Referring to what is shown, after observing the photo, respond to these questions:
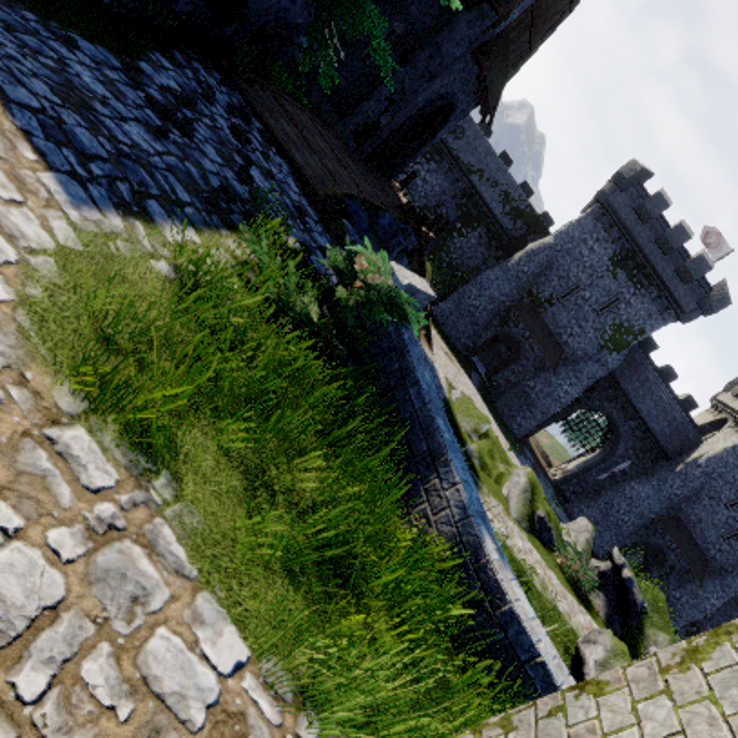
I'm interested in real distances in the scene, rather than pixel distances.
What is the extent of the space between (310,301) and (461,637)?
3.45 meters

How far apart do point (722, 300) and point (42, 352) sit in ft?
151

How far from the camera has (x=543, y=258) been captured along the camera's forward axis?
43755 mm

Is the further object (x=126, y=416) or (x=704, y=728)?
(x=126, y=416)

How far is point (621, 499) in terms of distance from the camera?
44704 mm

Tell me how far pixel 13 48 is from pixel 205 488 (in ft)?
15.0

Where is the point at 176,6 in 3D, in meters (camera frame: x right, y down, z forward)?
(-3.00, -5.53, 9.47)

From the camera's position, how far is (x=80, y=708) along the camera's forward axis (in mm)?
1976

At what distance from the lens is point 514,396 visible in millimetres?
45412

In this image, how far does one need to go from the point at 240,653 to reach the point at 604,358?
45.1 meters

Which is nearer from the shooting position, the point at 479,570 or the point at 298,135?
the point at 479,570

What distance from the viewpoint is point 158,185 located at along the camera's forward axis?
546 cm

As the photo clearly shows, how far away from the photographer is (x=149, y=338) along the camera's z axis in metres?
3.88

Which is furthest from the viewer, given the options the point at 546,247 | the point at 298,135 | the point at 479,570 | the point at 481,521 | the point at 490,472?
the point at 546,247

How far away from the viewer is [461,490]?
214 inches

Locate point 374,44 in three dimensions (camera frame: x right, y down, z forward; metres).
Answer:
(0.06, -5.94, 11.48)

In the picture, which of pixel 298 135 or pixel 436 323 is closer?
pixel 298 135

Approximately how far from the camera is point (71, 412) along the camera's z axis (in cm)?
289

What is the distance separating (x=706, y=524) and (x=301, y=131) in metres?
44.0

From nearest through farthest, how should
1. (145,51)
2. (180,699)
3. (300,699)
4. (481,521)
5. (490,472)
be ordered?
1. (180,699)
2. (300,699)
3. (481,521)
4. (145,51)
5. (490,472)

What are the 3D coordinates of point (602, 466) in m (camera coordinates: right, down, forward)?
(19.24, 8.37, 48.33)

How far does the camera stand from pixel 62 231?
3754mm

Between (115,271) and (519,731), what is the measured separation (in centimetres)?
389
